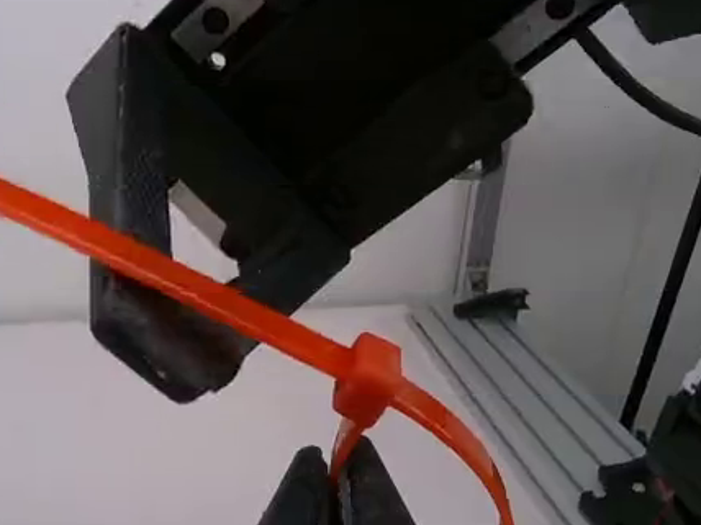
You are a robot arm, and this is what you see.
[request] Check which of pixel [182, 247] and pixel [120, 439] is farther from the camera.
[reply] Pixel [182, 247].
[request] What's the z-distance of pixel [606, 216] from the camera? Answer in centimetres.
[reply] 101.2 cm.
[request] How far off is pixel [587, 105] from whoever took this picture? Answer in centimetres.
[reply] 91.6 cm.
